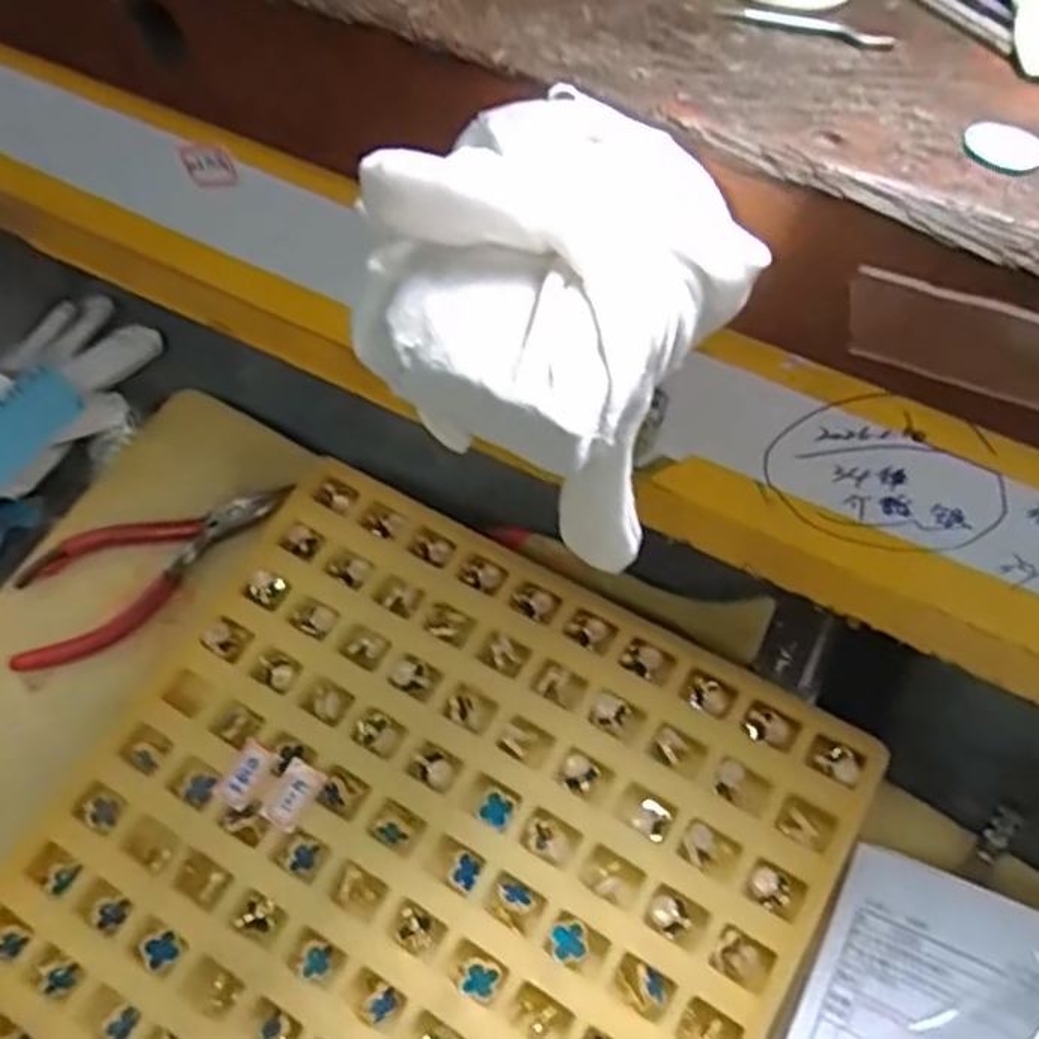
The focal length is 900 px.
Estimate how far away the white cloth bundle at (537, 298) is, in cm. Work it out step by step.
Edge pixels: (360, 162), (707, 338)
Physical size across the line of sight ≈ 8.5 cm
Apparent size = √((707 - 360)² + (338 - 162)²) = 389 px
Distance from the camera = focal length × physical size / apparent size = 900 × 8.5 / 389 = 19.7 cm
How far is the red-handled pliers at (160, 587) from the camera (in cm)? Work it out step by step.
Edge pixels: (12, 656), (278, 508)
Physical size across the line of sight ≈ 13.3 cm
Apparent size = √((278 - 12)² + (656 - 508)²) = 304 px
Distance from the camera = focal length × physical size / apparent size = 900 × 13.3 / 304 = 39.4 cm
